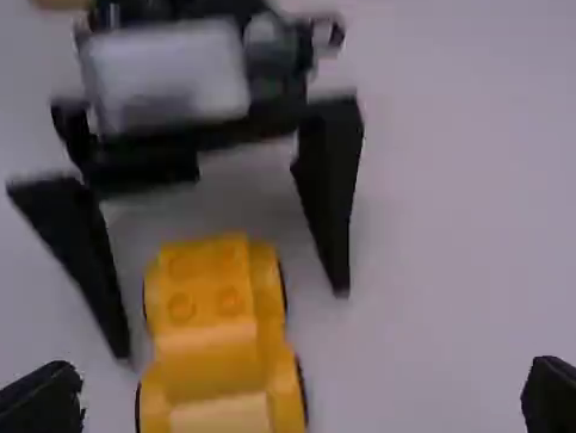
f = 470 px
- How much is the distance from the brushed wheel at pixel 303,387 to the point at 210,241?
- 6.9 centimetres
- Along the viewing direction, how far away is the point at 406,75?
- 34.1 centimetres
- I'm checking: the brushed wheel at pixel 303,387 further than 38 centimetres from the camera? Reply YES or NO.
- NO
